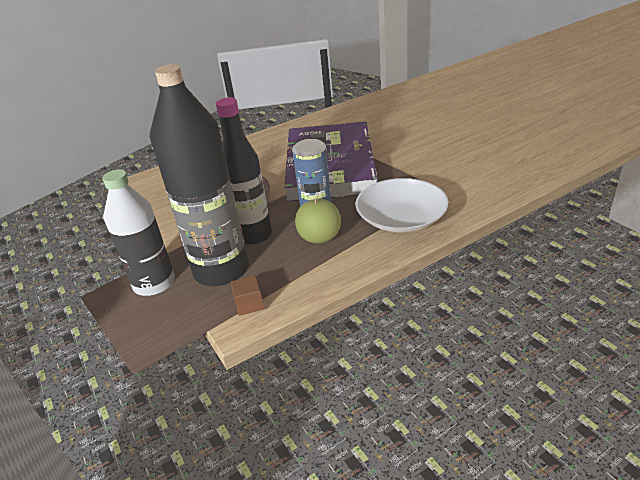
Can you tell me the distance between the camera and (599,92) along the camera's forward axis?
3.972ft

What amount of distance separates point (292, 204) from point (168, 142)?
1.087ft

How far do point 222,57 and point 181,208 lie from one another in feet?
4.82

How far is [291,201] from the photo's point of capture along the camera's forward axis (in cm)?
96.5

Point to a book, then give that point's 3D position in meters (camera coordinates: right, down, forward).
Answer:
(341,158), at (0.040, -0.153, 1.014)

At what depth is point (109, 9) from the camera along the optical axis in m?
2.97

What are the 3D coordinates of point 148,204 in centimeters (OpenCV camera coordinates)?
(-23.7, -4.9, 74.5)

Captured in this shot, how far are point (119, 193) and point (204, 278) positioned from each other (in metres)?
0.17

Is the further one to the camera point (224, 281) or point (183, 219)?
point (224, 281)

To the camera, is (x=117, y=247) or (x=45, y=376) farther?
(x=45, y=376)

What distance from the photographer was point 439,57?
11.822ft

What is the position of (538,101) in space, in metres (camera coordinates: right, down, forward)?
(0.488, -0.309, 1.204)

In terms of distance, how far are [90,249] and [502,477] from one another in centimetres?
202.4

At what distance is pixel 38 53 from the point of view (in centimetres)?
276.4

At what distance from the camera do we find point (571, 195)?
100.10 inches

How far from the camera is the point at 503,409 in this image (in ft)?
5.46

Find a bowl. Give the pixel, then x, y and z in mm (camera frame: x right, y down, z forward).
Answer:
(401,204), at (139, -60, 916)

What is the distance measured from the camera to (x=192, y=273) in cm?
81.3

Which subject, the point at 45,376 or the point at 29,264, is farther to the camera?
the point at 29,264
